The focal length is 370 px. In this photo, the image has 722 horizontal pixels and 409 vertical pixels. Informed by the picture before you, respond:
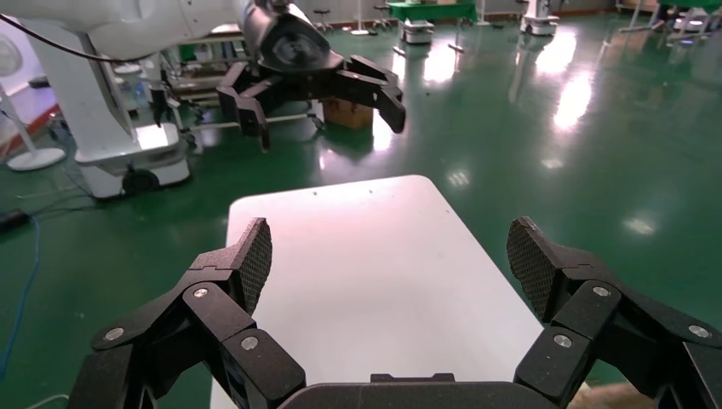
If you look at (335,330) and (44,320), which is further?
(44,320)

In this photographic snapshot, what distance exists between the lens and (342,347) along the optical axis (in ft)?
2.13

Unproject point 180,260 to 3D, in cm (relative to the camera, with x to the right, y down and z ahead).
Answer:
(-98.3, 27.7, 198.0)

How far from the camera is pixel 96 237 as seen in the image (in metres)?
2.14

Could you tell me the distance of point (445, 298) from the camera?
73.9 cm

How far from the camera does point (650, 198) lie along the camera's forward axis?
2.40 meters

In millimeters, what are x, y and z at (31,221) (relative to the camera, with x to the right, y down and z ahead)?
(-2056, 78, 2279)

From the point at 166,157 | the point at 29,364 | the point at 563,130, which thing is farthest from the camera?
the point at 563,130

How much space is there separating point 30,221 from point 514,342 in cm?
283.4

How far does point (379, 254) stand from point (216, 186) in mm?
2060

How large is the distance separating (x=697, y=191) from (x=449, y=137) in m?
1.74

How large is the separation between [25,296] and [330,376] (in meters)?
1.98

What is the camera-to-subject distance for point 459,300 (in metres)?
0.73

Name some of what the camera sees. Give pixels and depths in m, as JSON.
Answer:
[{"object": "bare table", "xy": [375, 273], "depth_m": 0.795}]

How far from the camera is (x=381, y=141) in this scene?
3.13 metres

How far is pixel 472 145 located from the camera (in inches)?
120.41

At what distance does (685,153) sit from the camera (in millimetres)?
2889

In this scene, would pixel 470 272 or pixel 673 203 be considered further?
pixel 673 203
